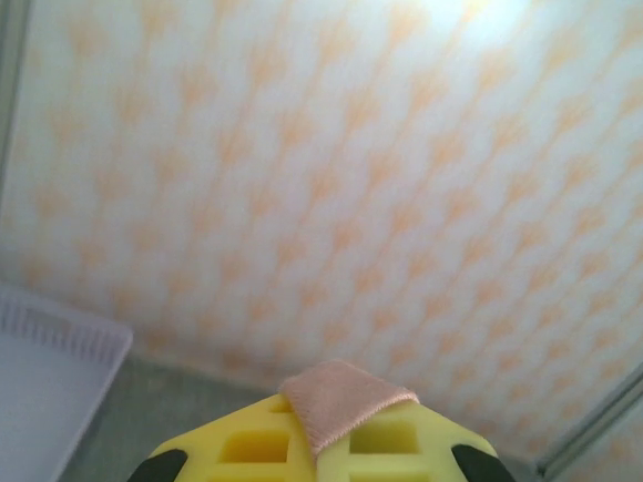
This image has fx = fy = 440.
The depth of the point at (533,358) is 860 millimetres.
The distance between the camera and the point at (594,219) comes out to 719 millimetres.
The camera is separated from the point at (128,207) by 644 millimetres.
